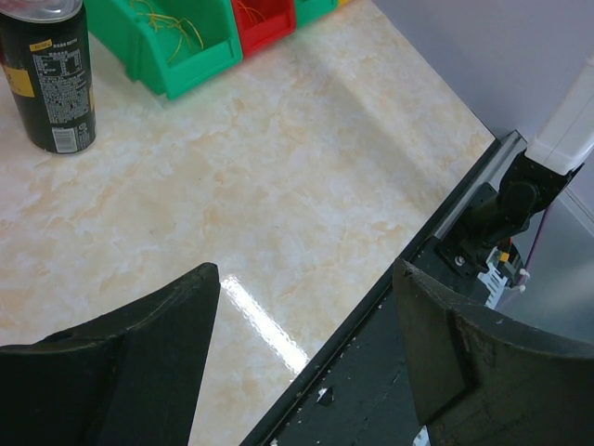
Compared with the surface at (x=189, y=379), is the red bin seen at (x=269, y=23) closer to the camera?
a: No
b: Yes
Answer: a: No
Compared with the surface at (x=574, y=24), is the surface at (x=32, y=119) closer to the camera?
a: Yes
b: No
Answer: a: Yes
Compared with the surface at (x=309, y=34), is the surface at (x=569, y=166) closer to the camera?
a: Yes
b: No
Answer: a: Yes
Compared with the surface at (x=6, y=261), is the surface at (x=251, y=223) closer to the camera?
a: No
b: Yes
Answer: a: No
